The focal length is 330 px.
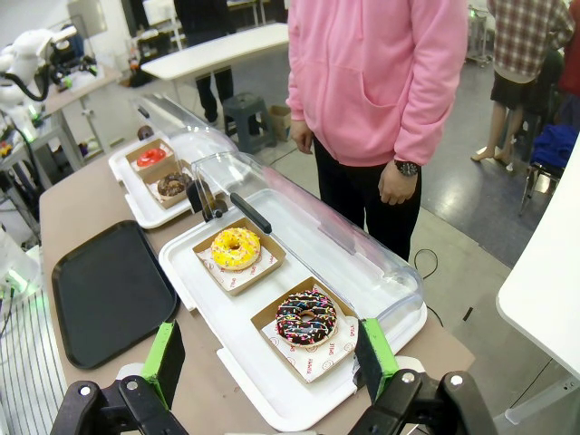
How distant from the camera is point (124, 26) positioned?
133.45 inches

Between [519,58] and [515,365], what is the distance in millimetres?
1416

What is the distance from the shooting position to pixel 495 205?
169.7cm

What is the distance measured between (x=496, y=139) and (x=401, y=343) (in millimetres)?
1946

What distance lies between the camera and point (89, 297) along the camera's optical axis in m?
0.656

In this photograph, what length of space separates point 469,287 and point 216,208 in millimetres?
1304

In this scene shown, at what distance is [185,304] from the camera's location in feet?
1.907

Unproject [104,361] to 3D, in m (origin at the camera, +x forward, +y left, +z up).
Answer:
(0.528, 0.342, -0.252)

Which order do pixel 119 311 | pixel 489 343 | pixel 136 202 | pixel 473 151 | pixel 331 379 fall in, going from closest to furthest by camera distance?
pixel 331 379, pixel 119 311, pixel 136 202, pixel 489 343, pixel 473 151

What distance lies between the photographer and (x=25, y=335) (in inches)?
28.10

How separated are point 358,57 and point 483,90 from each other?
10.168 feet

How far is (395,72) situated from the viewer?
1.773 feet

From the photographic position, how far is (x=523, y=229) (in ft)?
4.984

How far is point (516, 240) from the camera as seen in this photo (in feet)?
4.899

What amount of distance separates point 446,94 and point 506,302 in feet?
1.235

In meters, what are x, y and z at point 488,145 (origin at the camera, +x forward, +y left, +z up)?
(1.905, -1.376, 0.559)

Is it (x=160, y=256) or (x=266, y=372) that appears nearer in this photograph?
(x=266, y=372)

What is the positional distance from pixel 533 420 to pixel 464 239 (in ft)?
3.335

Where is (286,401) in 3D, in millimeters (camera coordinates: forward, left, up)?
(435, -3, -252)

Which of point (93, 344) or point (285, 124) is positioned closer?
point (93, 344)

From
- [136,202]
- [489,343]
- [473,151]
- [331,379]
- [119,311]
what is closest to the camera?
[331,379]

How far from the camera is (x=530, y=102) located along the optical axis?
1.319 metres

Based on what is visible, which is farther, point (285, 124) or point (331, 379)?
point (285, 124)
